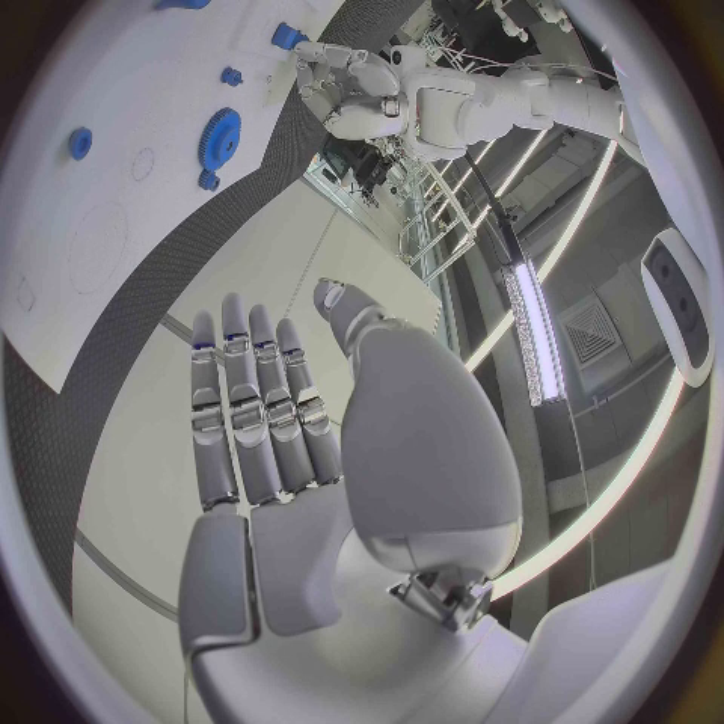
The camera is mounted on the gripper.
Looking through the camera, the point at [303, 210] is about 1.229 m away.
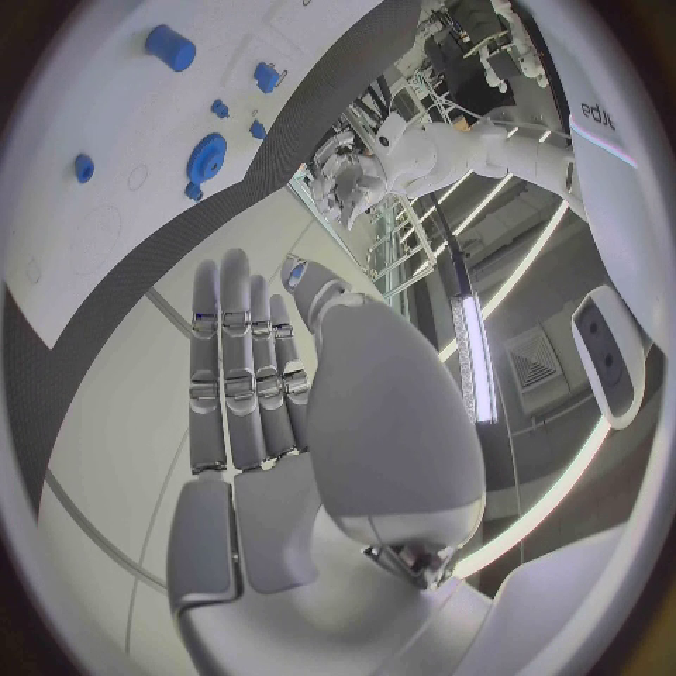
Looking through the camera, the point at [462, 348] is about 0.584 m away.
